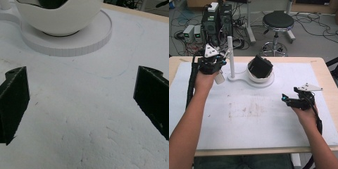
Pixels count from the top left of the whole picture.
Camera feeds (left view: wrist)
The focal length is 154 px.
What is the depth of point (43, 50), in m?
0.237
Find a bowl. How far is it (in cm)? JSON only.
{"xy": [59, 18], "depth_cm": 19.7}
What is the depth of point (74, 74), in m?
0.210
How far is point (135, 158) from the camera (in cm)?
14.0
